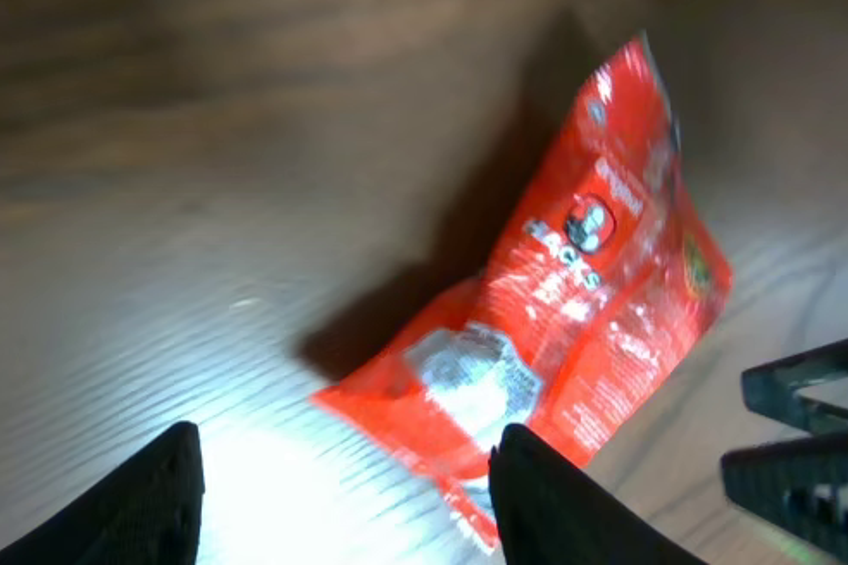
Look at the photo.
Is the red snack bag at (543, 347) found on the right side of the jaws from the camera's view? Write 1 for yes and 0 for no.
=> 1
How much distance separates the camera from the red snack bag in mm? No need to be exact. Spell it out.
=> one hundred seventy-two millimetres
